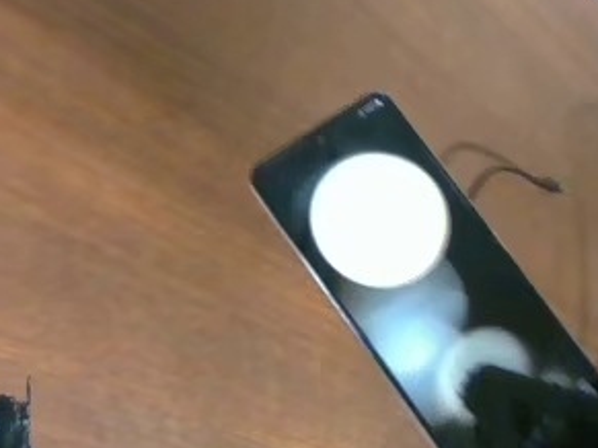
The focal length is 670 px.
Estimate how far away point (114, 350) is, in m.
0.361
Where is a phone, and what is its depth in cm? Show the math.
Pixel: (432, 294)
Endpoints: (366, 346), (500, 246)
Span in the image = √((500 - 366)² + (346 - 246)²) = 167 px
Actual span ≈ 6.8 cm
Depth = focal length × actual span / span in the image = 670 × 6.8 / 167 = 27.3 cm
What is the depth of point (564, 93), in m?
0.695
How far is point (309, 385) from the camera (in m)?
0.436
